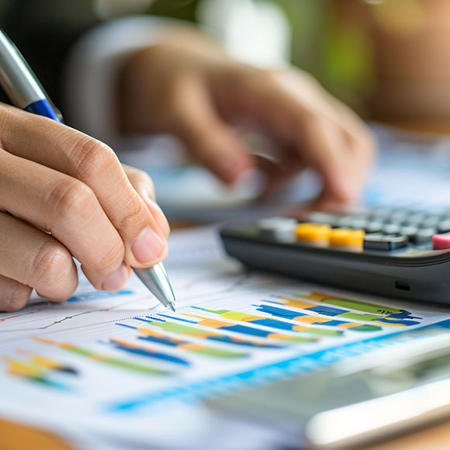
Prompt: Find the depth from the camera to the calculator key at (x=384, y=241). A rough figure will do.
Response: 39 cm

